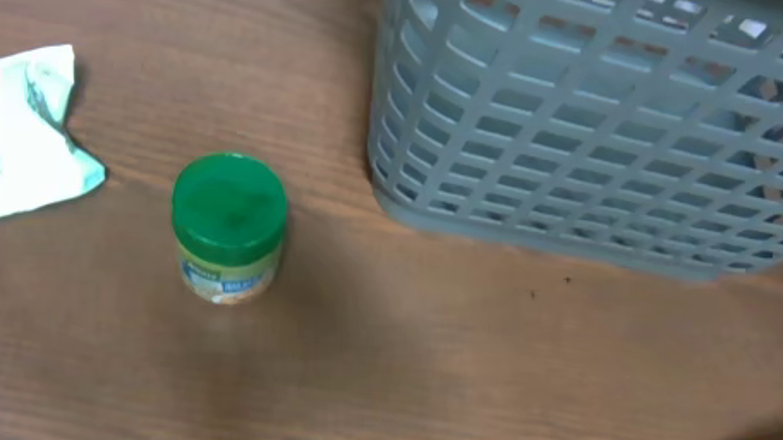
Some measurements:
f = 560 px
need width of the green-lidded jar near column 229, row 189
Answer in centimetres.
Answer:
6.1 cm.
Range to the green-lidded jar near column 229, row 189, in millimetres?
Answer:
322 mm.
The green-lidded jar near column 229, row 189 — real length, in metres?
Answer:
0.095 m.
